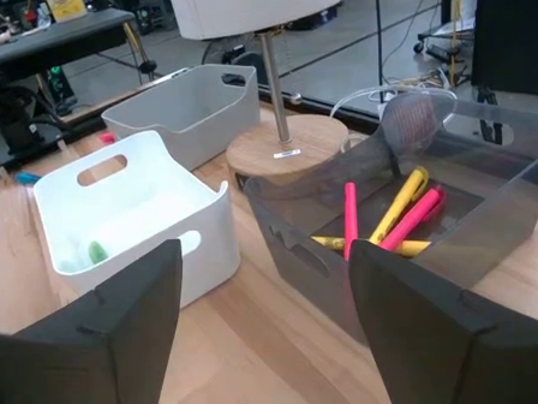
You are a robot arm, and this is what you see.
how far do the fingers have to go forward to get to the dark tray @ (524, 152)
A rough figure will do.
18 centimetres.
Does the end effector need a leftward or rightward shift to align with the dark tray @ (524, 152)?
Right.
